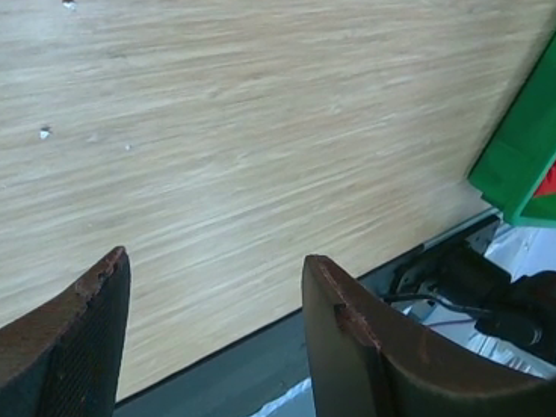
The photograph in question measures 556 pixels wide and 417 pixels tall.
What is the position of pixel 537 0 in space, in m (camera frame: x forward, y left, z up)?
(0.496, -0.213, 0.172)

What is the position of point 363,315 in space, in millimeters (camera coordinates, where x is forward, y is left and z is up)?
(100, -14, -17)

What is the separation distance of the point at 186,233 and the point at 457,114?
10.98 inches

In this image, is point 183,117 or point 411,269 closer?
point 183,117

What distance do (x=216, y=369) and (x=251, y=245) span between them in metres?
0.116

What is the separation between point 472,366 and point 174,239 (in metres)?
0.274

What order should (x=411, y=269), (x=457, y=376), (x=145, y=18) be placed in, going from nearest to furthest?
(x=457, y=376) < (x=145, y=18) < (x=411, y=269)

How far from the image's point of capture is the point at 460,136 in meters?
0.539

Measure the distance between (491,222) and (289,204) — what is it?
0.397 metres

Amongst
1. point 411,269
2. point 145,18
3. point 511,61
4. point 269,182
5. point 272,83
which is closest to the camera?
point 145,18

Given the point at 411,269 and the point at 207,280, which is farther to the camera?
the point at 411,269

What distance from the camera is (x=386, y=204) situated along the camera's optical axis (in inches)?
20.03

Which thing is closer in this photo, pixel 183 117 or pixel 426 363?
pixel 426 363

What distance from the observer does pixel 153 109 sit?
0.897ft

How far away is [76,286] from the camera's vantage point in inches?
4.35

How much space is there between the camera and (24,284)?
0.909 ft

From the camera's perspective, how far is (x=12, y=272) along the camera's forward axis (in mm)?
268

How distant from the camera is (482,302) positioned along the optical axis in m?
0.623

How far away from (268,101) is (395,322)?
0.806 feet

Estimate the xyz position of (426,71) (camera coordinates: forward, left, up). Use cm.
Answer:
(43.5, -10.7, 9.9)

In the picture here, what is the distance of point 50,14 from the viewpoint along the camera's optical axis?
0.213m

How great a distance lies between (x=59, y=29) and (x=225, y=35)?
86 millimetres

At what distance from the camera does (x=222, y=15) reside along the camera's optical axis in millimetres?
272
